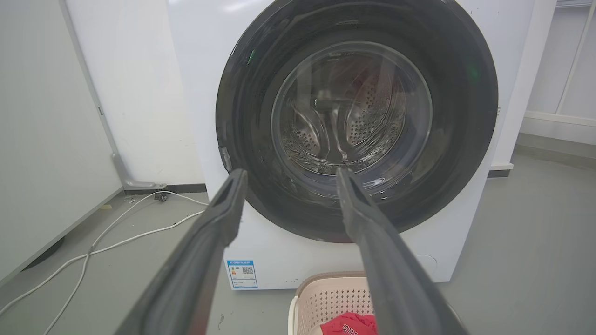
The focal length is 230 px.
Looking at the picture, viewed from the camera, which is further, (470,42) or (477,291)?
(477,291)

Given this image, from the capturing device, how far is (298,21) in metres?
0.34

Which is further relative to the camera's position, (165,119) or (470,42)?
(165,119)

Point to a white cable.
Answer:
[120,243]

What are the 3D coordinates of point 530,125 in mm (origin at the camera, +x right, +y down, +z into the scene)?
(1621, -247, 1510)

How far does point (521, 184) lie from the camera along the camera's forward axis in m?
1.08

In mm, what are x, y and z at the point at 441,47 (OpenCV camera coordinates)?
(228, -178, 352)

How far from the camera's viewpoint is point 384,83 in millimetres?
442

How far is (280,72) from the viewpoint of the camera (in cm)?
39.7

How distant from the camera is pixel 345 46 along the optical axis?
0.39m

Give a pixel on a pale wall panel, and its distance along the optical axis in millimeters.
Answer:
(42, 140), 777 millimeters

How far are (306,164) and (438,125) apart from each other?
271mm

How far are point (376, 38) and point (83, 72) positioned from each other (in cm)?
118.7

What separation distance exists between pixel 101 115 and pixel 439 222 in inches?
54.10

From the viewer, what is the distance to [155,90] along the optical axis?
977 millimetres

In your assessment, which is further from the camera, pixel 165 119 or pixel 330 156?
pixel 165 119

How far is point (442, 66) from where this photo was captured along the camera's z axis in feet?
1.21

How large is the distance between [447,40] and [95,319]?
3.467 ft

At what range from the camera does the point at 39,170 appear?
0.77m
